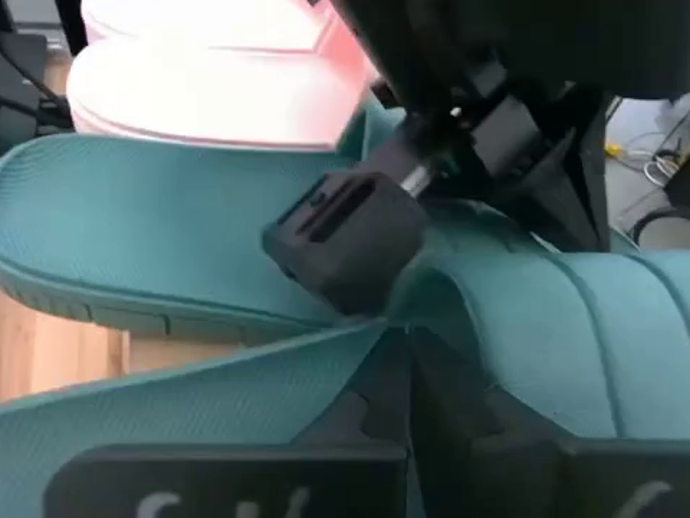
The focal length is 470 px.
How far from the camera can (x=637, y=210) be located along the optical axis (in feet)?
6.149

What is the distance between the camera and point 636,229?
1674 mm

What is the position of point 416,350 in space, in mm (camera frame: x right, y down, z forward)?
(14, 18, 89)

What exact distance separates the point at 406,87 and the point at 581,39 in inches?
1.98

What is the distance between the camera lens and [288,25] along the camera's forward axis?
27.6 centimetres

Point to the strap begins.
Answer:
[450,310]

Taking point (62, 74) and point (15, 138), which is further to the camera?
point (62, 74)

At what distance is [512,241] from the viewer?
15.7 cm

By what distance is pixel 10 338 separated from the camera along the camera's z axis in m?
0.317

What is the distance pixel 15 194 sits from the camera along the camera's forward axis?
5.94 inches

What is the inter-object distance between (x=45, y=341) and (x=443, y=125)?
308 millimetres

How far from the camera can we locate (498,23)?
11.0 centimetres

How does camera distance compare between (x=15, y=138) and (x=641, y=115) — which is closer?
(x=15, y=138)

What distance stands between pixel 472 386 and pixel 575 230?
0.389 ft

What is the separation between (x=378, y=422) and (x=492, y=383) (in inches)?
0.93

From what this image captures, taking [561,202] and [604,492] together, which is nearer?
[604,492]

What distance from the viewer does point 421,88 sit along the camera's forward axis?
13.4cm

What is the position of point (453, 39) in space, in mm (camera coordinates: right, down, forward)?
(28, -57, 120)
